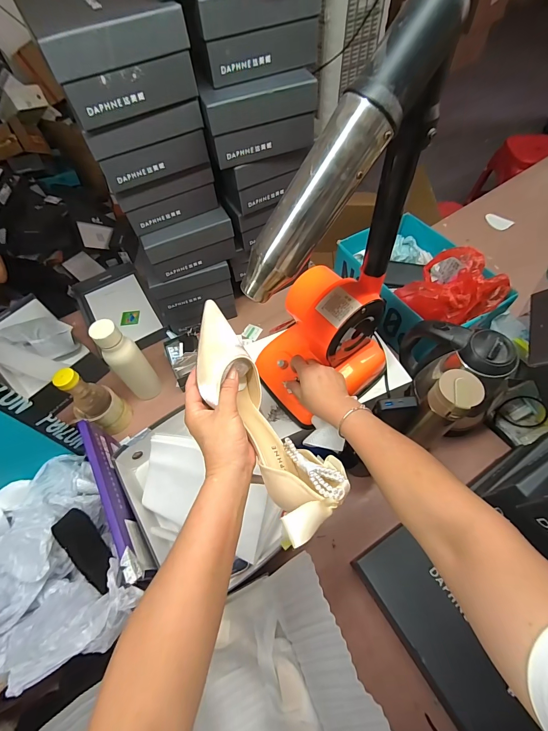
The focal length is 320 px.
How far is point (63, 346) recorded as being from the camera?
0.794 meters

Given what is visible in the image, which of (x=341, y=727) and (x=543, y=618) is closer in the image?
(x=543, y=618)

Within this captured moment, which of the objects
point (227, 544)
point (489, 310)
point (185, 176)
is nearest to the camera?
point (227, 544)

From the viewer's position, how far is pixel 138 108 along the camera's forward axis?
1.532 feet

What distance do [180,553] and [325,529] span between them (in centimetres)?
38.7

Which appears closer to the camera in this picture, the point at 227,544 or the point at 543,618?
the point at 543,618

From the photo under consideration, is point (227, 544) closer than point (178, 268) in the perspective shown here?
Yes

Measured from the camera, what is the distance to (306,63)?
51.0cm

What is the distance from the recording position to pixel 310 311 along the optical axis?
0.506 metres

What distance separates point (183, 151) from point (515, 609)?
0.703 meters

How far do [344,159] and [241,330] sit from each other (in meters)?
0.624

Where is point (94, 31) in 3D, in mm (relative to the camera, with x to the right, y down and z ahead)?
(-216, -402, 387)

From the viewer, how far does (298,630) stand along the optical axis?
1.427 feet

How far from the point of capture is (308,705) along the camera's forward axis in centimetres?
42.2

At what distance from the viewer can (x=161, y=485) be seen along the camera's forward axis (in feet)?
1.976

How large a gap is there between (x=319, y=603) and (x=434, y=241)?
2.625ft

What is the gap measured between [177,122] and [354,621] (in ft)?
2.807

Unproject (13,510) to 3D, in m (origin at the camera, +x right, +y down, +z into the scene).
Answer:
(-0.464, 0.259, 0.574)

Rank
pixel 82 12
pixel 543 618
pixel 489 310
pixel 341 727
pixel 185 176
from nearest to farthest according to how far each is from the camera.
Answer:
pixel 543 618 < pixel 341 727 < pixel 82 12 < pixel 185 176 < pixel 489 310

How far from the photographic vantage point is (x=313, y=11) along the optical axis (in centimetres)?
46.6

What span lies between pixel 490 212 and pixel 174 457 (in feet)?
3.828

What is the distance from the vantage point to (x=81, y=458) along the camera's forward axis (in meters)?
0.617

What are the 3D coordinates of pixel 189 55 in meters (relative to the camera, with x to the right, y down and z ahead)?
(-0.117, -0.432, 0.448)
